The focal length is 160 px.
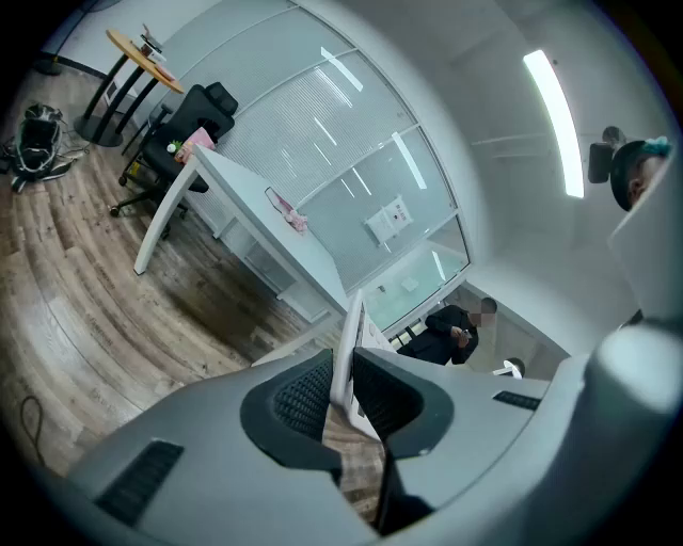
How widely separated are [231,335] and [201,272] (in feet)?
1.768

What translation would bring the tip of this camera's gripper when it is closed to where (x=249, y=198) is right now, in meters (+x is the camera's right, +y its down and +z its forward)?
(-0.394, -0.367, 0.479)

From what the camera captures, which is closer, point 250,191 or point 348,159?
point 250,191

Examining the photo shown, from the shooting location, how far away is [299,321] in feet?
5.956

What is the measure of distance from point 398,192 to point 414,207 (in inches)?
10.77

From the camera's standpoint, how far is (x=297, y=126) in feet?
3.862

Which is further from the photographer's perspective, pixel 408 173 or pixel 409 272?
pixel 409 272

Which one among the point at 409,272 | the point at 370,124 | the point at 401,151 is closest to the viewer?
the point at 370,124

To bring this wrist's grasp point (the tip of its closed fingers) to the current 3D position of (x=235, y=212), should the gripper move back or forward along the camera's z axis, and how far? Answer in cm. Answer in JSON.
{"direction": "forward", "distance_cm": 43.2}

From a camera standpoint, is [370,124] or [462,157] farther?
[462,157]

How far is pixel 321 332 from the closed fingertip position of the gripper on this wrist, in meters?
0.753

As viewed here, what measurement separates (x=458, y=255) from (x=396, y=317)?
1.429m

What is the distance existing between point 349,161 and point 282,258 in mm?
1327

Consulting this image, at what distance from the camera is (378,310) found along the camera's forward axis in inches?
95.33

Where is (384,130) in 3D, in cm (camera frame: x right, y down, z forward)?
(45.1, -147.9, 131.4)

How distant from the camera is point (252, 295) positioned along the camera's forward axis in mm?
1391

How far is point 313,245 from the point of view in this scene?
1.160 meters

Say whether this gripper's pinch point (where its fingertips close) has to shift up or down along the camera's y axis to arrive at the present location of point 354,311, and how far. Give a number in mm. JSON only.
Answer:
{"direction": "up", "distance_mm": 22}

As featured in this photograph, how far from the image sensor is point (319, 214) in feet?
5.146

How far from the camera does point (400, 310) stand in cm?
246.3

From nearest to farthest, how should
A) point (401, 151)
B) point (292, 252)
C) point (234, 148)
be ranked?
1. point (292, 252)
2. point (234, 148)
3. point (401, 151)

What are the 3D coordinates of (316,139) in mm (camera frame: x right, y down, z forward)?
(-234, -1276, 1261)

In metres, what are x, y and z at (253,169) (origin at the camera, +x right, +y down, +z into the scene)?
(-0.831, -0.992, 1.263)

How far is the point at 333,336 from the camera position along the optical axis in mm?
2389

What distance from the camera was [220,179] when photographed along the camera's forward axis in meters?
0.472

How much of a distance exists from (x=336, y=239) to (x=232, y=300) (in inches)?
45.47

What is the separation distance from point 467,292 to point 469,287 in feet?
0.766
